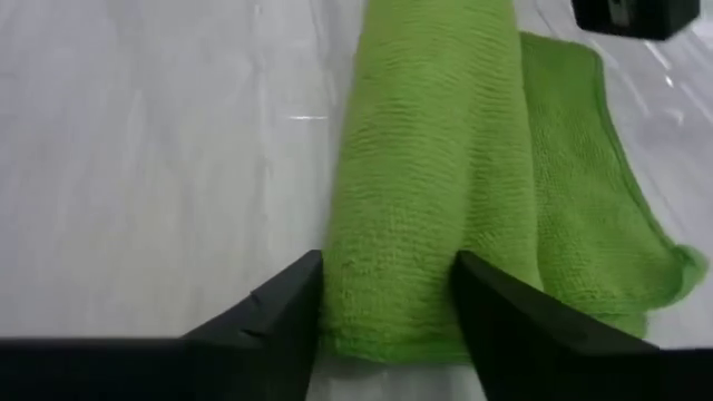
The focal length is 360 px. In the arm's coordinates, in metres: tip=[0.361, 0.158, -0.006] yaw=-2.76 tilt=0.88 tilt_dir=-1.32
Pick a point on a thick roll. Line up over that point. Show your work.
Thick roll: at (429, 167)
Going straight down, the gripper lands at: (392, 263)
Offset right in the image ~ 0.010 m
Offset up in the image ~ 0.027 m
Image right, in the arm's axes = (cos(yaw), sin(yaw)) = (cos(-2.76), sin(-2.76)) = (-0.928, -0.372)
Image up, in the arm's axes = (-sin(yaw), cos(yaw)) = (0.372, -0.928)
Move = offset right * image right + offset up * image up = 0.010 * (-0.928, -0.372) + 0.027 * (0.372, -0.928) = (0.001, -0.029) m
New position = tip + move = (0.361, 0.158) + (0.001, -0.029) = (0.362, 0.129) m
Length of the move = sqrt(0.001**2 + (-0.029)**2) = 0.029 m
Lined up before moving (within 0.02 m)? 0.029 >= 0.02, so no
